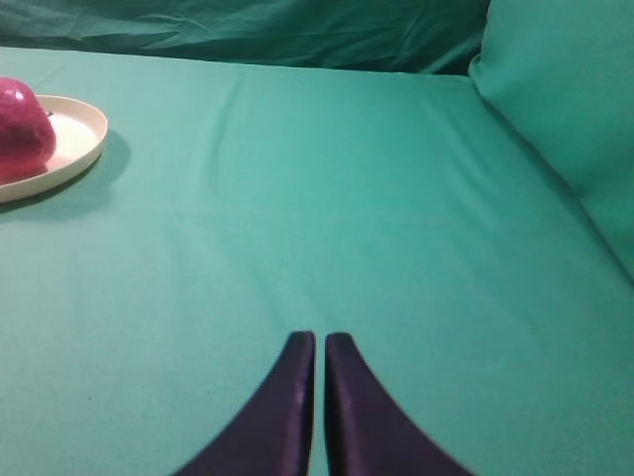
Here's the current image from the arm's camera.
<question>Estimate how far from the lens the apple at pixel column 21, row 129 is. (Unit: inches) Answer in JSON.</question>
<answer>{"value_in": 15.2}</answer>
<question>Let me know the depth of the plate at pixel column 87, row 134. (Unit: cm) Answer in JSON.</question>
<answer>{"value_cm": 47.9}</answer>
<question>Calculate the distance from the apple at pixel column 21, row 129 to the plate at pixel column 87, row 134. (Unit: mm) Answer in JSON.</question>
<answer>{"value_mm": 95}</answer>
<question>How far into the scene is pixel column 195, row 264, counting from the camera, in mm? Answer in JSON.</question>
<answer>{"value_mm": 347}</answer>
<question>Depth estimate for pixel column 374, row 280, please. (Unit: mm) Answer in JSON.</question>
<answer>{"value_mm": 345}</answer>
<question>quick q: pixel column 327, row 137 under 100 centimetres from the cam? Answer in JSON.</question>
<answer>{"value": true}</answer>
